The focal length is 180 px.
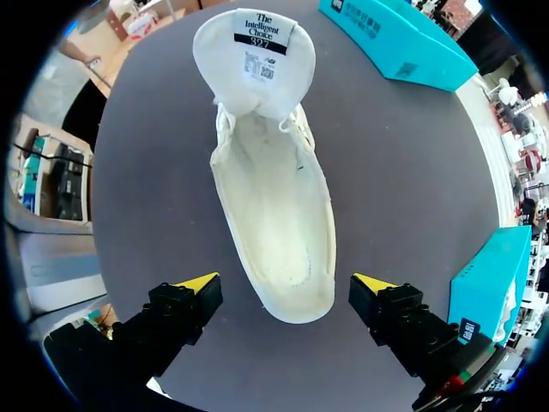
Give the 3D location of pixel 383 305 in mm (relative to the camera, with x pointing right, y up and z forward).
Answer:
(43, -42, 63)

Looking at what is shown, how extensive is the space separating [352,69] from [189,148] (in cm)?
31.4

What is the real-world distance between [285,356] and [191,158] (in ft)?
1.019

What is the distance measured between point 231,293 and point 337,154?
0.748 ft

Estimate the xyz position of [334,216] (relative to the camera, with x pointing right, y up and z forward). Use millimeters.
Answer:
(60, -7, 218)

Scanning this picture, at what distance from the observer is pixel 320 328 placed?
0.204 meters

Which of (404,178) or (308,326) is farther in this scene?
(404,178)

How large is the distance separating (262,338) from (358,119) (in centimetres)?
34.3

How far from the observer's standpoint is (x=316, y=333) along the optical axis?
20.3 centimetres

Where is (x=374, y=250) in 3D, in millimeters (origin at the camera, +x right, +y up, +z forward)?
(116, -52, 215)

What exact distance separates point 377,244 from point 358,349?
170mm

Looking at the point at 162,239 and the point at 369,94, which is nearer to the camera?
the point at 162,239

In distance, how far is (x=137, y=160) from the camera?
0.707ft

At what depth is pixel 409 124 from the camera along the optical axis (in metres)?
0.236

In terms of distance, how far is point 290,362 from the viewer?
19.7 cm

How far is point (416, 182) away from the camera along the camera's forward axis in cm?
22.6

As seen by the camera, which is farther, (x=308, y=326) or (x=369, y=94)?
(x=369, y=94)

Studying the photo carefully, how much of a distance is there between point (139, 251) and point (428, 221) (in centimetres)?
45.2

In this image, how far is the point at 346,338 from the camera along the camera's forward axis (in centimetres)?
20.3

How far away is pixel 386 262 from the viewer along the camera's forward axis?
0.703 ft

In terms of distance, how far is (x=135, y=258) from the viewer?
20.2cm
